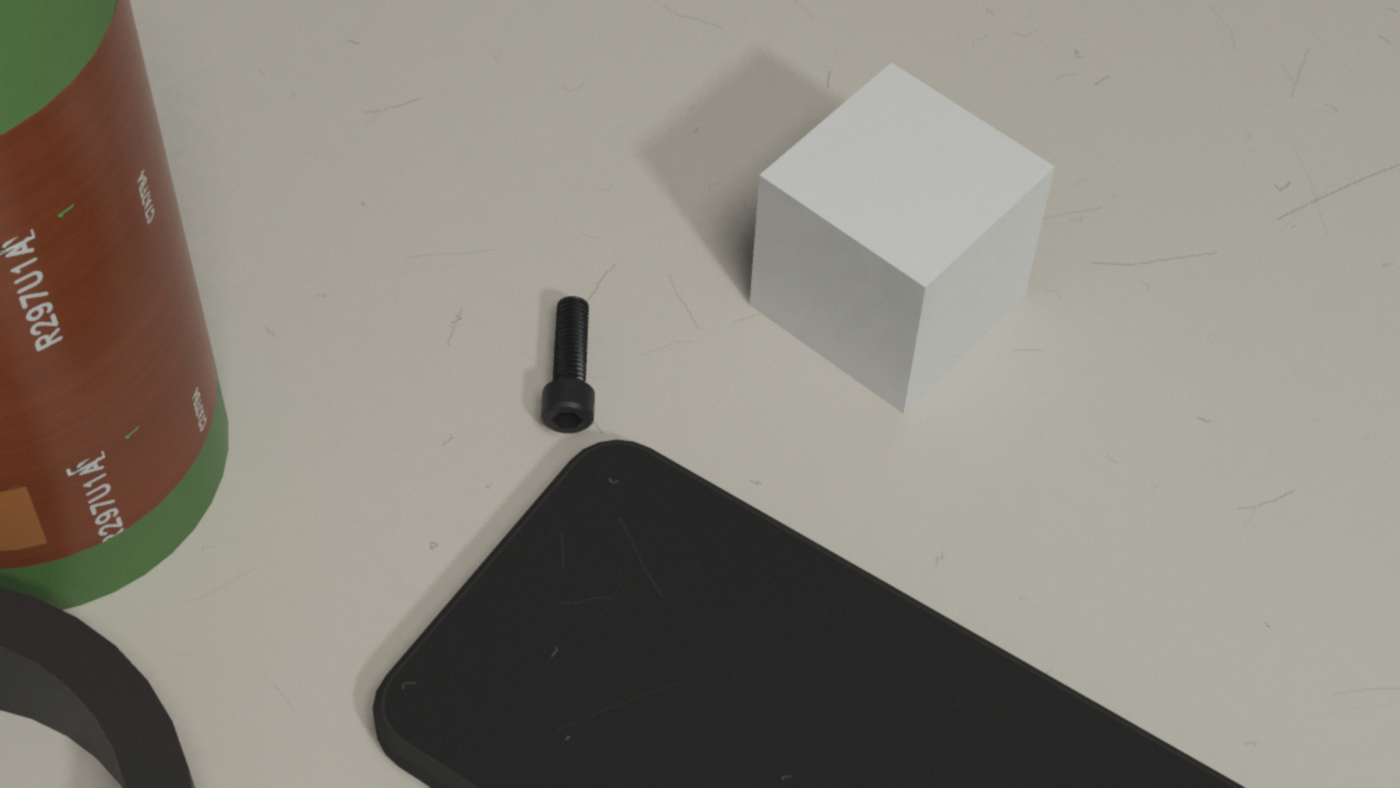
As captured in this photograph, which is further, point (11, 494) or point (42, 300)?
point (11, 494)

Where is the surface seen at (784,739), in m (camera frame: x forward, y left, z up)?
(0.364, -0.013, -0.054)

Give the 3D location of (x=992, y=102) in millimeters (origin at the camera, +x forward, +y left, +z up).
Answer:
(456, -58, 57)

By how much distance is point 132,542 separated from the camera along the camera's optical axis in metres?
0.379

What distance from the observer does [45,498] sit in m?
0.358

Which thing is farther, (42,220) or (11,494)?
(11,494)

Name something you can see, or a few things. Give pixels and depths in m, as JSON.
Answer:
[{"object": "cube", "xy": [897, 235], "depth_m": 0.389}]

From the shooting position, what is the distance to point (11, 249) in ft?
1.031

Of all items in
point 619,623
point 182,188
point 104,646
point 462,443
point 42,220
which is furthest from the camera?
point 182,188

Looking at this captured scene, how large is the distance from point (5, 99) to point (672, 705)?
0.141 metres

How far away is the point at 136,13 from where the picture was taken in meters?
0.464

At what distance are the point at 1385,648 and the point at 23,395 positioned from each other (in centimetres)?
22.2

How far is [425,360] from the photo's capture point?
0.415 meters

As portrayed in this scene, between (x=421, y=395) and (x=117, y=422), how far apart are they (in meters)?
0.068

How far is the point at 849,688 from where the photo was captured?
370 mm

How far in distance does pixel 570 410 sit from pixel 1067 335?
0.093 metres

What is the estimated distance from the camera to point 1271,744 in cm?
37.5

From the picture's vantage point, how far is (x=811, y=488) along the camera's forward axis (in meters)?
0.402
